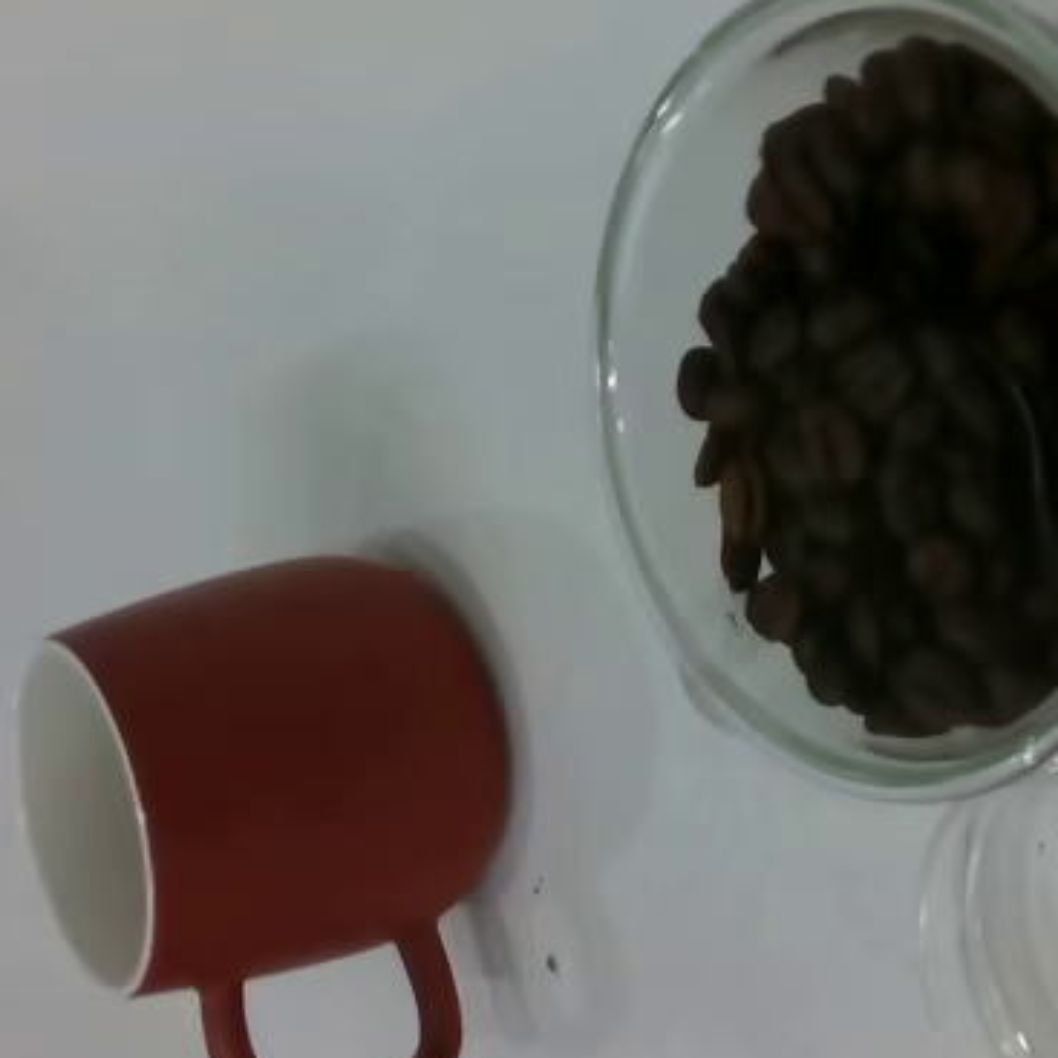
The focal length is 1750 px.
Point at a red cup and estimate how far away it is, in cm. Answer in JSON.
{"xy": [266, 748], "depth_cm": 35.8}
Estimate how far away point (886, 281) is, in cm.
19.3
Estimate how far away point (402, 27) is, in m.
0.39
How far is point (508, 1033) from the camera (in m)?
0.42
